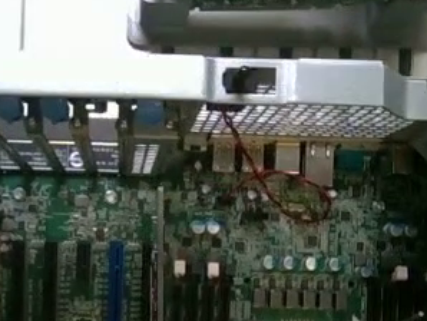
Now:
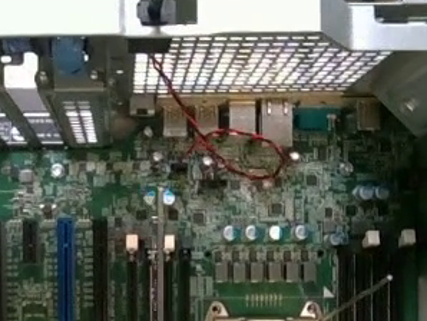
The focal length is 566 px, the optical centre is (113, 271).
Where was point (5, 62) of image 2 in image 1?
[89, 109]
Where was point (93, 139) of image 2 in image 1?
[148, 171]
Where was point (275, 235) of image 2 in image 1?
[311, 266]
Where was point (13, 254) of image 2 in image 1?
[66, 272]
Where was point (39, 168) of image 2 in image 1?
[93, 193]
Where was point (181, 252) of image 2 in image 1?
[223, 278]
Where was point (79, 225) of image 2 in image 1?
[129, 248]
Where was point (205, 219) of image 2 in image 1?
[246, 248]
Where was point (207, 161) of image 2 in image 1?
[250, 195]
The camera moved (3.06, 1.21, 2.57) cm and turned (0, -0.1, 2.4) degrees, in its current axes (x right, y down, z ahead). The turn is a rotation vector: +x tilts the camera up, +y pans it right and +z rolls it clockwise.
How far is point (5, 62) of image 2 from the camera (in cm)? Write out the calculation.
Same point in image 1: (89, 109)
Lens distortion: small
Without the rotation = (89, 109) rotated by (0, 0.1, -2.4) degrees = (83, 110)
Parallax in x = 83 - 5 = 78 px
Pixels from centre = 83 - 113 = -30 px
Depth = (focal length × move right - pixels from centre × move ahead) / parallax = (566 × 3.06 - (-30) × 2.57) / 78 = (1731.96 - (-77.1)) / 78 = 1809.06 / 78 = 23.2 cm
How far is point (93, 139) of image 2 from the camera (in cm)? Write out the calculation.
Same point in image 1: (148, 171)
Lens distortion: small
Without the rotation = (148, 171) rotated by (0, 0.1, -2.4) degrees = (145, 170)
Parallax in x = 145 - 93 = 52 px
Pixels from centre = 145 - 113 = 32 px
Depth = (focal length × move right - pixels from centre × move ahead) / parallax = (566 × 3.06 - 32 × 2.57) / 52 = (1731.96 - 82.24) / 52 = 1649.72 / 52 = 31.7 cm
